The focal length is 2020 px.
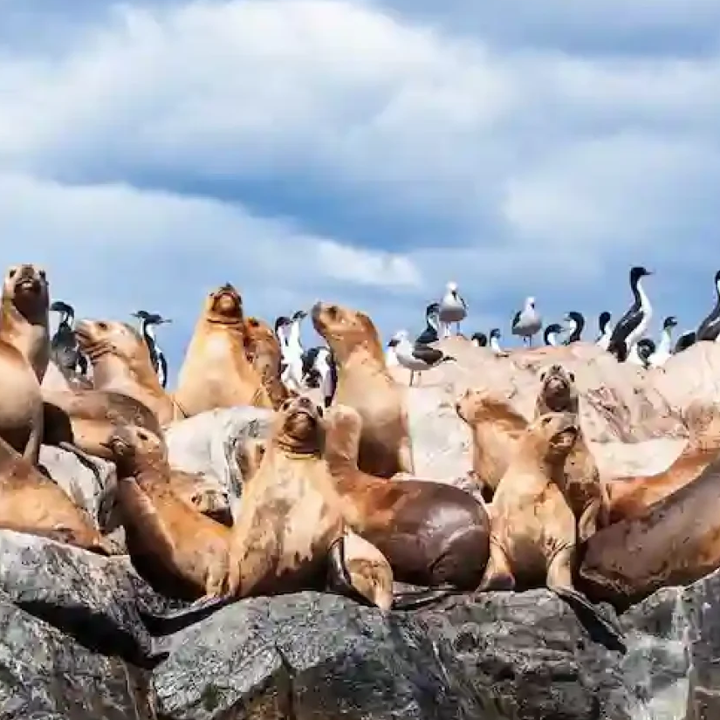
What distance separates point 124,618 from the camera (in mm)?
7771

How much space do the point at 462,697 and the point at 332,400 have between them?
544 centimetres

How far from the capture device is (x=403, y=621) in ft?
26.0

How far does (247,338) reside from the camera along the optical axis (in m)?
14.8

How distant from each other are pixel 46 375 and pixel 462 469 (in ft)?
10.1

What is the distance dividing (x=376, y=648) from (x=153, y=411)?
585 centimetres

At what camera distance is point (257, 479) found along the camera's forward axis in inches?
339

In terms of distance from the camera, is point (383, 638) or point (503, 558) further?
point (503, 558)

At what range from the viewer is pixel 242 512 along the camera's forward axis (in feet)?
28.1

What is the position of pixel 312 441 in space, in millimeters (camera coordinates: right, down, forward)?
(-202, 347, 8646)

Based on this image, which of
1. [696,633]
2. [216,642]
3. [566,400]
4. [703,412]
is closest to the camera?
[216,642]

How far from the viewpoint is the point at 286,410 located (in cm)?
865

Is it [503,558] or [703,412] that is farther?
[703,412]

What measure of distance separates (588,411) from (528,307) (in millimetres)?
20923

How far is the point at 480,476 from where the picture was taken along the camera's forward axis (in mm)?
10857

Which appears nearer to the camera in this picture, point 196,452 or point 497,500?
point 497,500

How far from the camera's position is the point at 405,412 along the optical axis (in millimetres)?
12555

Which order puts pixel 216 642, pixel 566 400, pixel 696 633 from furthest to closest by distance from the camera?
pixel 566 400
pixel 696 633
pixel 216 642

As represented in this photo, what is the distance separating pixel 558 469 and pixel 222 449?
2.85 meters

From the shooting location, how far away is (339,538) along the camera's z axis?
335 inches

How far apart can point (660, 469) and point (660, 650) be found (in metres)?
4.37

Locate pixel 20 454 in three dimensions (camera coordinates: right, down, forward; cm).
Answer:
(-155, 43, 925)

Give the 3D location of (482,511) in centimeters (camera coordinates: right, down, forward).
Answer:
(57, 71, 944)
